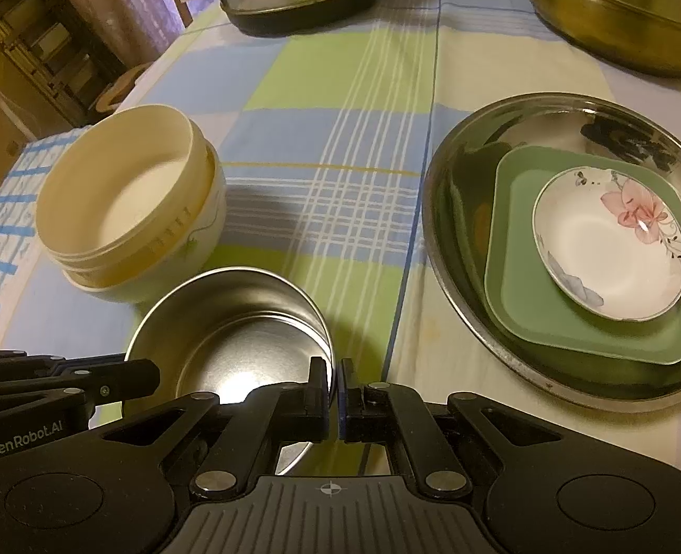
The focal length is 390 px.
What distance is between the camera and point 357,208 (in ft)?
0.848

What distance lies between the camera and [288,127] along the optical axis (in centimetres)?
31.4

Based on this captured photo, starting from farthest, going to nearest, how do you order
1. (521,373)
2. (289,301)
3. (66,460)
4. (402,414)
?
(289,301) > (521,373) > (402,414) > (66,460)

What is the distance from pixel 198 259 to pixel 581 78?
1.151ft

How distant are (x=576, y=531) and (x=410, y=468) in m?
0.031

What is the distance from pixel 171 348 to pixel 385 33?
1.233ft

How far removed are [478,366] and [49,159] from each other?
1362 mm

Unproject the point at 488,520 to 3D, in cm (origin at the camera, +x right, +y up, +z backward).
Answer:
(2.2, -3.6, -4.7)

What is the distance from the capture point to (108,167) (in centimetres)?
23.5

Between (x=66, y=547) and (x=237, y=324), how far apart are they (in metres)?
0.168

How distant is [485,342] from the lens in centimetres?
16.0

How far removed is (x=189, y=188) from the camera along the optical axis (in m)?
0.189

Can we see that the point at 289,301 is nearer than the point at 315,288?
Yes

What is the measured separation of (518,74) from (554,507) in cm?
35.3

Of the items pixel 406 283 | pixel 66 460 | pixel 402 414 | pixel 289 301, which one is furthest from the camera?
pixel 406 283

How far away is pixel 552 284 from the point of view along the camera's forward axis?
19.4 cm

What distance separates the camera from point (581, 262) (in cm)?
19.3

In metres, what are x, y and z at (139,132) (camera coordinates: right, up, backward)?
(-0.136, 0.098, -0.230)

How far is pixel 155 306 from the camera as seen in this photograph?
178 millimetres

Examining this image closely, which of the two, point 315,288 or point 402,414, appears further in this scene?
point 315,288

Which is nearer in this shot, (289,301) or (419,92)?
(289,301)

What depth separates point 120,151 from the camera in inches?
9.24

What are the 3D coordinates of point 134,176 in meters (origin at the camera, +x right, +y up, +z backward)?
(-0.148, 0.072, -0.248)
